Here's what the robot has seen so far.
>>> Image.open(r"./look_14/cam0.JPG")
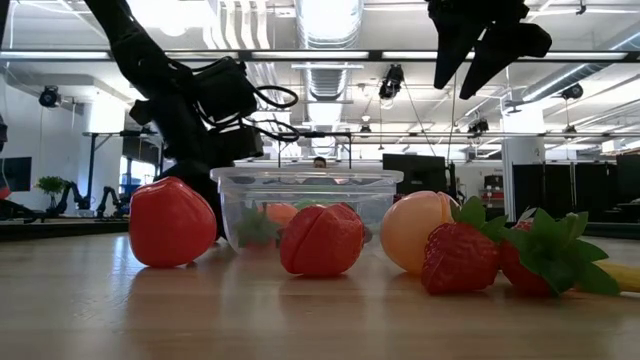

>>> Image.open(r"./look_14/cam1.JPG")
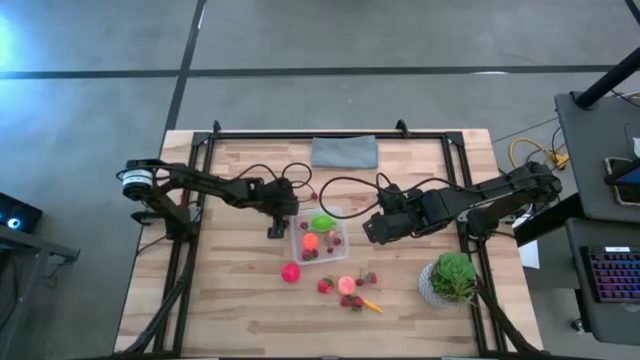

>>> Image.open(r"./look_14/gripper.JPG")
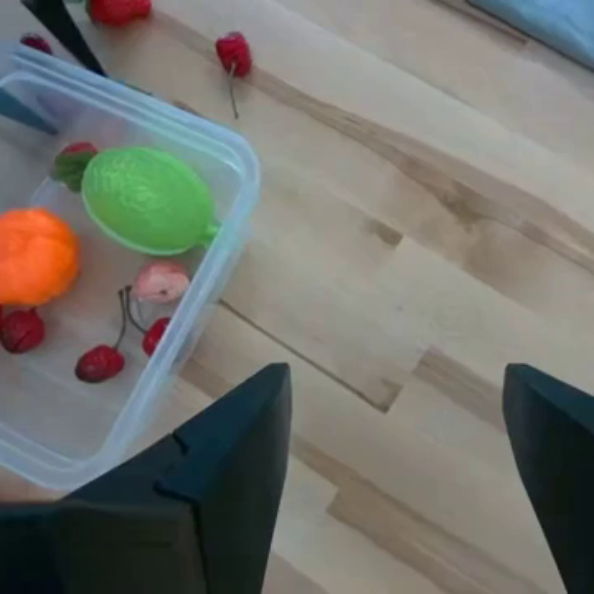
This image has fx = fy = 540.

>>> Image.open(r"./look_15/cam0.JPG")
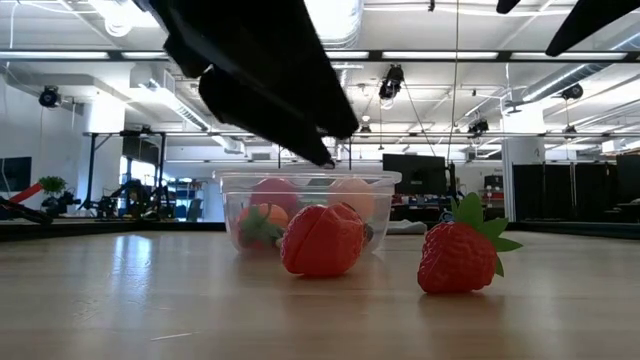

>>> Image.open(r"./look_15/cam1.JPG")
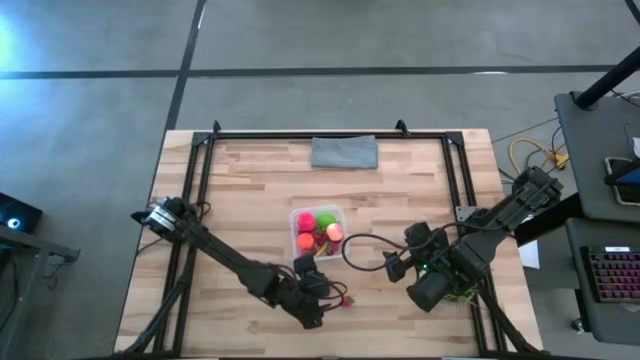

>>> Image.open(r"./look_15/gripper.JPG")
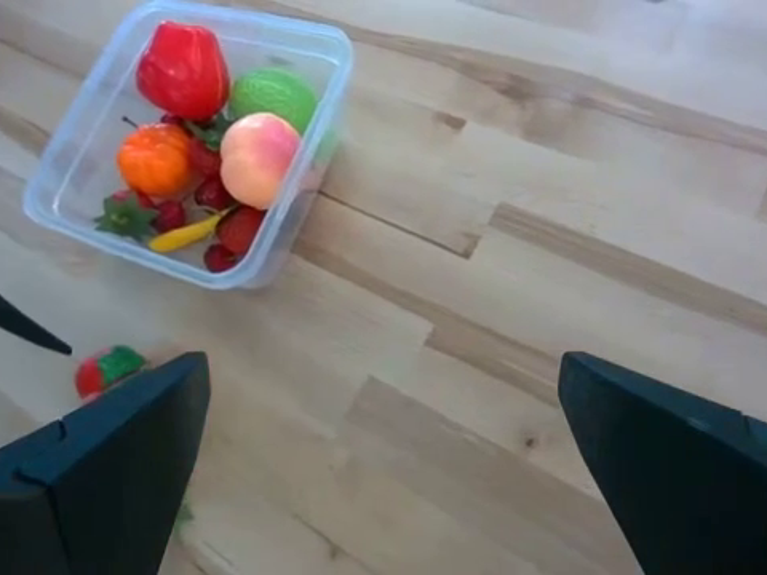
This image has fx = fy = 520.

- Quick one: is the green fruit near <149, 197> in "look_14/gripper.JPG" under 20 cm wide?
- yes
